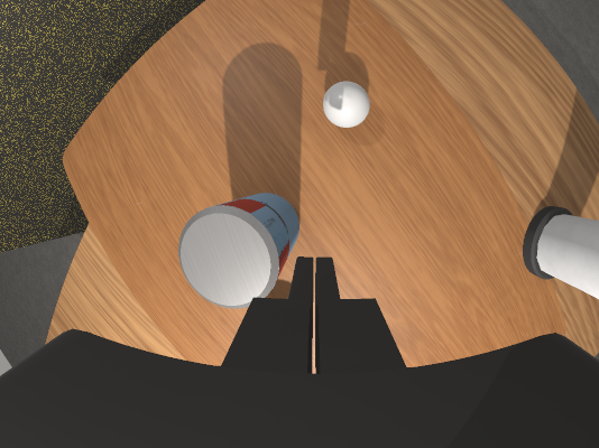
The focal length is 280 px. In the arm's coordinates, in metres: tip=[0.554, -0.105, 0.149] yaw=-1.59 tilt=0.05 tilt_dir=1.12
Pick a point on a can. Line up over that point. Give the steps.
Can: pixel (238, 249)
Spot straight below the gripper: (321, 225)
Gap right in the image ≈ -0.043 m
Gap up in the image ≈ 0.007 m (as if seen from straight overhead; perspective puts the point's pixel below the landing spot)
Image right, in the arm's axes = (cos(yaw), sin(yaw)) = (cos(-1.59), sin(-1.59)) = (-0.019, -1.000)
Image up, in the arm's axes = (-sin(yaw), cos(yaw)) = (1.000, -0.019)
Move = gap right × image right + gap up × image up = -0.043 × (-0.019, -1.000) + 0.007 × (1.000, -0.019) = (0.008, 0.043) m
Goal = tip + move = (0.554, -0.105) + (0.008, 0.043) = (0.562, -0.062) m
Distance to move = √(0.008² + 0.043²) = 0.044 m
Already lined up (within 0.02 m)? 0.044 ≥ 0.02, so no
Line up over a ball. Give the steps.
Ball: pixel (346, 104)
Spot straight below the gripper: (321, 225)
Gap right in the image ≈ 0.021 m
Gap up in the image ≈ 0.108 m
Image right, in the arm's axes = (cos(yaw), sin(yaw)) = (cos(-1.59), sin(-1.59)) = (-0.019, -1.000)
Image up, in the arm's axes = (-sin(yaw), cos(yaw)) = (1.000, -0.019)
Move = gap right × image right + gap up × image up = 0.021 × (-0.019, -1.000) + 0.108 × (1.000, -0.019) = (0.108, -0.023) m
Goal = tip + move = (0.554, -0.105) + (0.108, -0.023) = (0.662, -0.128) m
Distance to move = √(0.108² + (-0.023)²) = 0.110 m
Already lined up (within 0.02 m)? 0.110 ≥ 0.02, so no
